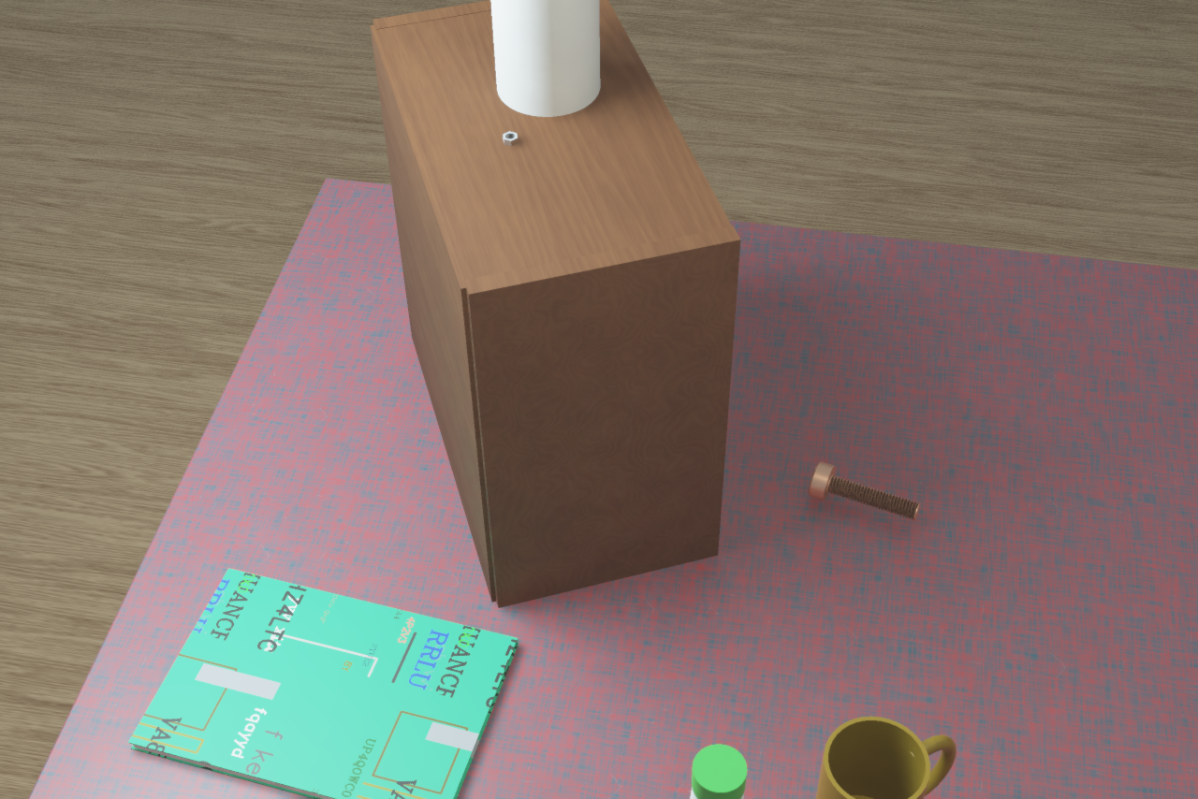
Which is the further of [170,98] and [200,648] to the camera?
[170,98]

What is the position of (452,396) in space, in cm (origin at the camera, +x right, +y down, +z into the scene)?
(-11.1, -0.2, 117.9)

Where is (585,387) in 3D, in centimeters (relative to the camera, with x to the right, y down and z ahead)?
(-0.9, -0.8, 107.0)

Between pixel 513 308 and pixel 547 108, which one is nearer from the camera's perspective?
pixel 513 308

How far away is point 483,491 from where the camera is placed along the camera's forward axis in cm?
112.6

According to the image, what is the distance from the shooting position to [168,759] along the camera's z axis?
3.698 ft

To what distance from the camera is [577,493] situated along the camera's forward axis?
3.761ft

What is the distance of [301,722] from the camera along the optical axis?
1.14 meters

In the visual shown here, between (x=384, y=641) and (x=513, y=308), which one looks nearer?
(x=513, y=308)

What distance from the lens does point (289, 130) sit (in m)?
2.88

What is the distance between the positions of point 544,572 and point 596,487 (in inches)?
3.75

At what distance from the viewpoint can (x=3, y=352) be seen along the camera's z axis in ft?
8.13

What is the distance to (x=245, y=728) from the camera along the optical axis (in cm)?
113.3

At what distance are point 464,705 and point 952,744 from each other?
1.148ft

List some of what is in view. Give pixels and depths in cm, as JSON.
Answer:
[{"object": "bolt", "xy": [858, 492], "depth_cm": 126.9}]

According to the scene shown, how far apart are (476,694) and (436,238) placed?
0.34 metres

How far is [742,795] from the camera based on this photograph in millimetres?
864

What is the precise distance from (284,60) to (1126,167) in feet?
5.22
